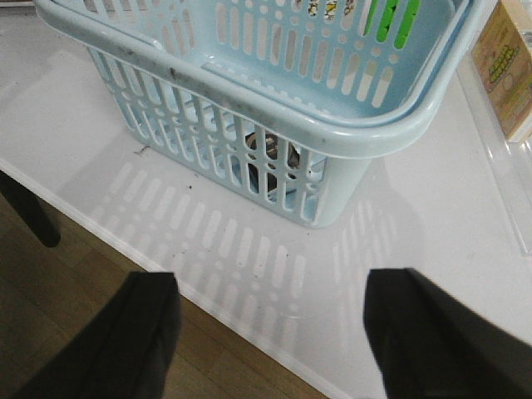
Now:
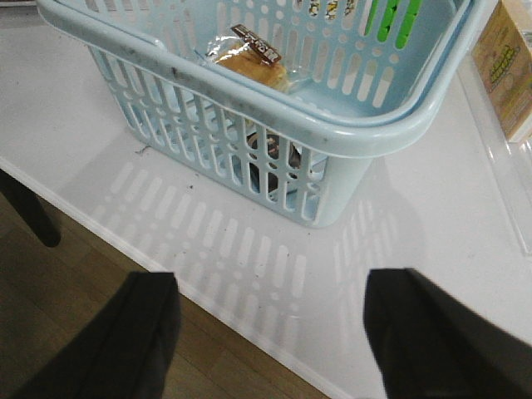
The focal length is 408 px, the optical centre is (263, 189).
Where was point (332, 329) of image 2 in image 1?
[332, 330]
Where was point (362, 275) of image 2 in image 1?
[362, 275]
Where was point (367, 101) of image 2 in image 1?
[367, 102]
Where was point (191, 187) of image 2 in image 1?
[190, 187]
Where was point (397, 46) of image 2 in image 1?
[397, 46]
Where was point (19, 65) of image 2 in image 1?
[18, 65]
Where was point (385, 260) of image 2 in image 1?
[384, 260]
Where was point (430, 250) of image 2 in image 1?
[429, 250]
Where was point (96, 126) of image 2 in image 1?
[95, 127]
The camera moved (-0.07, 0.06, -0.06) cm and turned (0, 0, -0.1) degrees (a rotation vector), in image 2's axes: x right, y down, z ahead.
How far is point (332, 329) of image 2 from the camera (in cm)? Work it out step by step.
Match in image 1: (332, 330)
Lens distortion: small
With the camera's turn undone = (332, 330) rotated by (0, 0, 0.1) degrees = (332, 330)
Parallax in y = 330 - 329 = 1 px, too small to triangulate
Depth by eye ≈ 35.9 cm
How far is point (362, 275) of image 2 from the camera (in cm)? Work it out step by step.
Match in image 1: (362, 275)
Lens distortion: small
With the camera's turn undone = (362, 275) rotated by (0, 0, 0.1) degrees = (362, 275)
Parallax in x = 362 - 362 = 0 px, too small to triangulate
Depth by eye ≈ 38.6 cm
